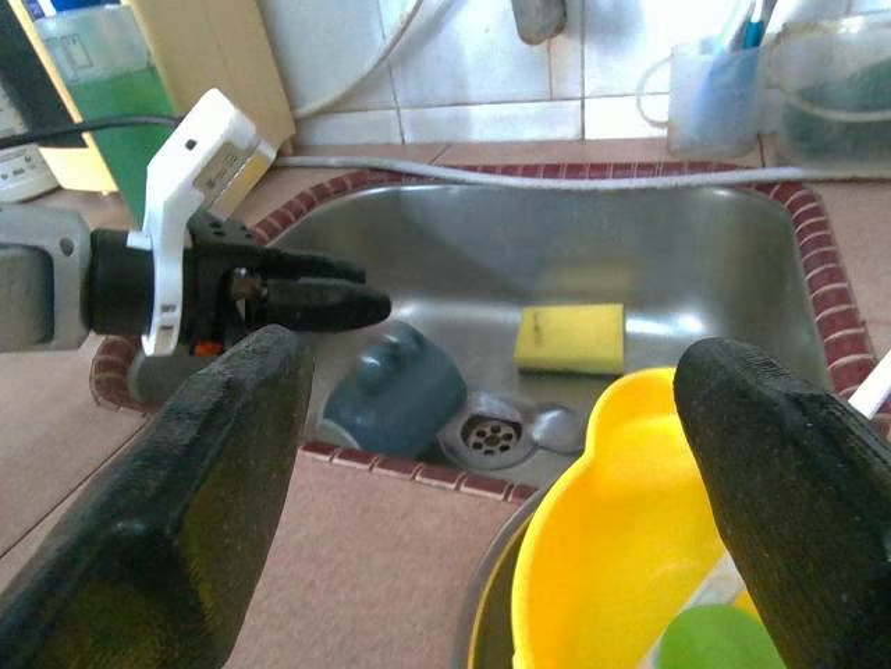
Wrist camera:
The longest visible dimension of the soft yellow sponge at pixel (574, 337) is 0.09 m.
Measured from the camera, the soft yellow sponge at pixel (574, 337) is 0.50 m away.
